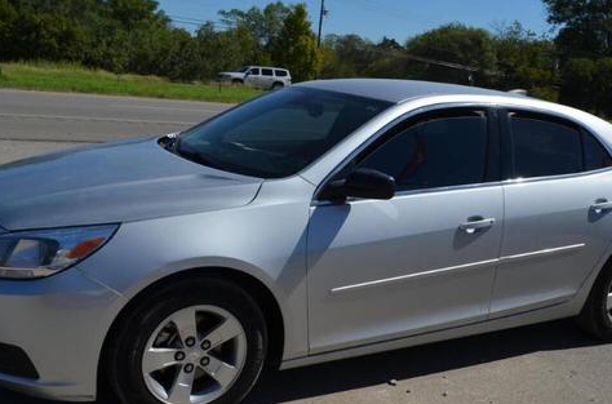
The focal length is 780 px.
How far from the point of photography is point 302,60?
67975 mm

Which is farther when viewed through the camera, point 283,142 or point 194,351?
point 283,142

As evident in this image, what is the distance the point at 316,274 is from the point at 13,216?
1.33 metres

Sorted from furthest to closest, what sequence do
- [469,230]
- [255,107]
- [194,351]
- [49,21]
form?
[49,21] > [255,107] > [469,230] > [194,351]

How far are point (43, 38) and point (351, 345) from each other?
206 ft

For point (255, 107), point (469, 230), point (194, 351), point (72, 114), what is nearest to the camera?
point (194, 351)

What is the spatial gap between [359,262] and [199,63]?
59.6 meters

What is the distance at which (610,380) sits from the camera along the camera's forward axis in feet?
14.6

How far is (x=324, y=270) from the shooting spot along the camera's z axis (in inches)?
142

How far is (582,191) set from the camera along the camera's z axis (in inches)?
180

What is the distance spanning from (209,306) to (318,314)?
558 millimetres

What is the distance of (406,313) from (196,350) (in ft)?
3.68

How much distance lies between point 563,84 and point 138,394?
78.8m

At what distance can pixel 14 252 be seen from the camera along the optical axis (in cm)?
314

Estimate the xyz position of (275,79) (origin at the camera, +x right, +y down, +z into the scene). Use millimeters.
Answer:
(-2174, -8810, 56229)

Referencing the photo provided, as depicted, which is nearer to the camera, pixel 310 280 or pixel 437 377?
pixel 310 280

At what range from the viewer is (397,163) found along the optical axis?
400 centimetres

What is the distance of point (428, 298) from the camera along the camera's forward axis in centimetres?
400

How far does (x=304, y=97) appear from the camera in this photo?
4.69 m

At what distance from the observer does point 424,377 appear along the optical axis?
4.27 m

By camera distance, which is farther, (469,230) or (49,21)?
(49,21)

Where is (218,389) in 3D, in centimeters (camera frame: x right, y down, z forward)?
(-39, 85, 353)

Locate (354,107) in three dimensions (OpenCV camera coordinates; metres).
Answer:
(0.27, -0.52, 4.27)
